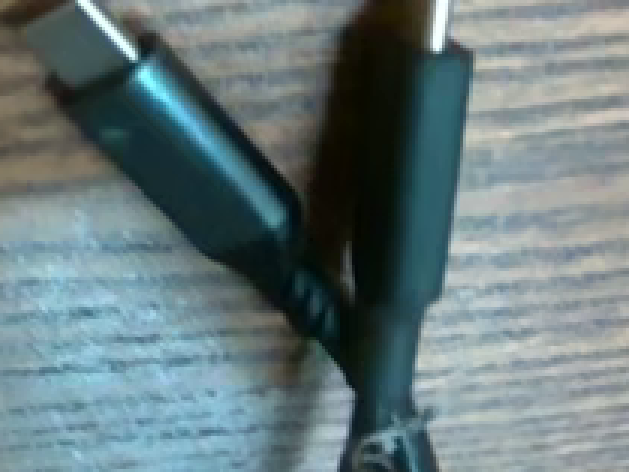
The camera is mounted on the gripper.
What's the range from the camera to the spot at (296, 377), in meters? A rough figure will do. 0.11 m.
what depth is the spot at (248, 172) at
[meters] A rough figure will do. 0.09 m.
Guess how far the spot at (161, 10) is from the lens. [meters] A rough figure will do. 0.08 m.
Depth of the spot at (377, 281) from the viewer, in meters? A rough figure will do. 0.10 m.
Distance of the spot at (296, 377) relative to the spot at (161, 10), in meters? A rough figure will do. 0.04 m.
Estimate the distance between the camera and the spot at (173, 368). [meters] A rough figure will do. 0.10 m.
Say the depth of the spot at (440, 314). [meters] A rough figure will do. 0.11 m.
